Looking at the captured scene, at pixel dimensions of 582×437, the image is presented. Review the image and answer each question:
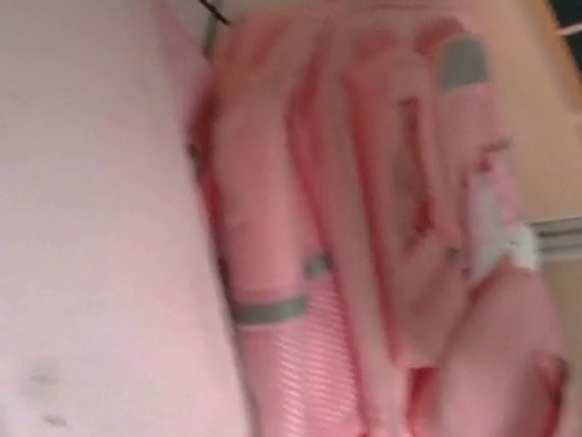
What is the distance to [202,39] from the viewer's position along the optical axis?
0.356 metres

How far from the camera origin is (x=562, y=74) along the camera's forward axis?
0.605 meters

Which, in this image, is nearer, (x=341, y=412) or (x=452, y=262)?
(x=341, y=412)

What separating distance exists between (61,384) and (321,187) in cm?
12.7

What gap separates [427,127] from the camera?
39.6cm

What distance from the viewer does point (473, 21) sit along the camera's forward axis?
1.748 ft

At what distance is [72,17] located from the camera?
0.833ft

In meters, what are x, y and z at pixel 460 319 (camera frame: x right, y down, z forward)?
(0.098, 0.058, 0.412)

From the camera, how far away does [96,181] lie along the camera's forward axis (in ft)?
0.826

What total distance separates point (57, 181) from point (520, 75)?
0.468m

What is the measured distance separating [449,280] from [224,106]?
17.5cm

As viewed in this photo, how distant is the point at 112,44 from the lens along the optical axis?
0.267m

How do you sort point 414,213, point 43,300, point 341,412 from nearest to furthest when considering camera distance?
1. point 43,300
2. point 341,412
3. point 414,213

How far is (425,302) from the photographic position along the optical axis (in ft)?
1.179

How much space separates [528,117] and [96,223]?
0.513 meters

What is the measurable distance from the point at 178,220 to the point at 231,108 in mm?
50

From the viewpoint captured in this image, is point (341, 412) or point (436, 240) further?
point (436, 240)

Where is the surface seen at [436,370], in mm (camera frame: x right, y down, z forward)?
(75, 78, 368)

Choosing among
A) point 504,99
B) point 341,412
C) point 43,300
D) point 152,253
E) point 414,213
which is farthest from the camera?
point 504,99

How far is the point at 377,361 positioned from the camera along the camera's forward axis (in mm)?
324

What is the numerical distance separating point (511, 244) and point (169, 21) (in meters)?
0.320

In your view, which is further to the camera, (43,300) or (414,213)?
(414,213)

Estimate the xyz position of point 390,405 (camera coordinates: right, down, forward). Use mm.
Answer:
(46, 86, 329)
